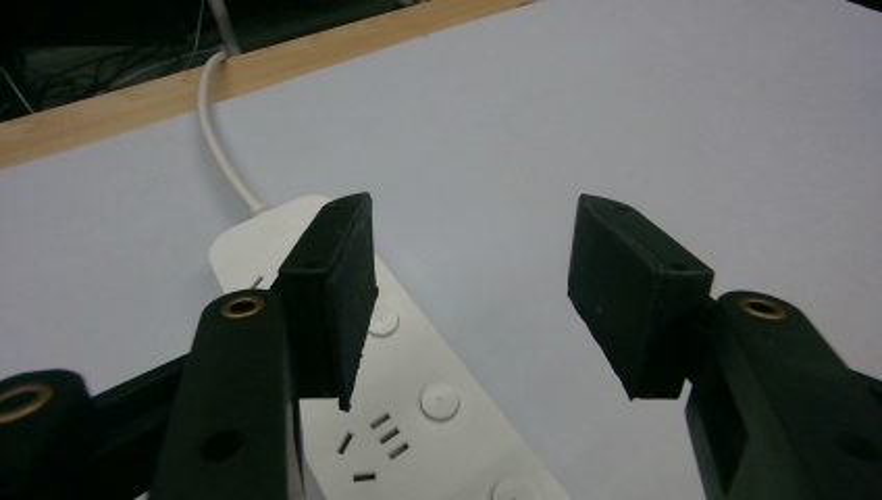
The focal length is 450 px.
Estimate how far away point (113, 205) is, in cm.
28.2
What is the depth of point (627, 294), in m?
0.087
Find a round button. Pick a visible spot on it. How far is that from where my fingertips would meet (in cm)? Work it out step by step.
Where the fingertips would meet: at (461, 230), depth ≈ 10.8 cm
Round button: at (439, 401), depth ≈ 16.9 cm
Forward = object depth - fingertip depth = 16.9 - 10.8 = 6.1 cm
Right of the fingertips ≈ -0.5 cm
Down from the fingertips ≈ 6.1 cm
Total distance = √(forward² + right² + down²) = √(6.1² + (-0.5)² + 6.1²) = 8.6 cm
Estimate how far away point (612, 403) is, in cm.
20.5
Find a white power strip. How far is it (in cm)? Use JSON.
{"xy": [423, 442], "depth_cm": 16.2}
